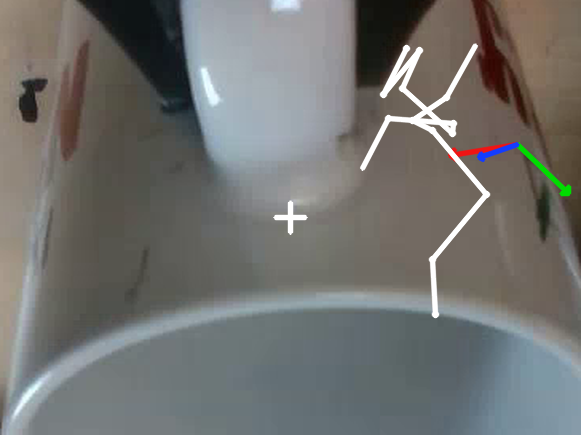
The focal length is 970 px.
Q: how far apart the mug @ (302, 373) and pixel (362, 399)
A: approximately 1.2 cm
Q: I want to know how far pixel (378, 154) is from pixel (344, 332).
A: approximately 7.0 cm
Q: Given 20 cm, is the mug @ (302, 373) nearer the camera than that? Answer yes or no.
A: yes
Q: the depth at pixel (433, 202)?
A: approximately 11.0 cm
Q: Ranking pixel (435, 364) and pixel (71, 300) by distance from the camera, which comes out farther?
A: pixel (435, 364)
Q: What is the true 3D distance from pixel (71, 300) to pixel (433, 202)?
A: approximately 4.3 cm
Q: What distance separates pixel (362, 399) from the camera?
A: approximately 17.0 cm
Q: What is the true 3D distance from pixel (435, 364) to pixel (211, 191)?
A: approximately 7.2 cm
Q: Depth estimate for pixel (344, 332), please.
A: approximately 17.7 cm
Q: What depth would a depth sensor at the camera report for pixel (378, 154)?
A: approximately 11.2 cm
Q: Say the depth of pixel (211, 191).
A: approximately 11.0 cm
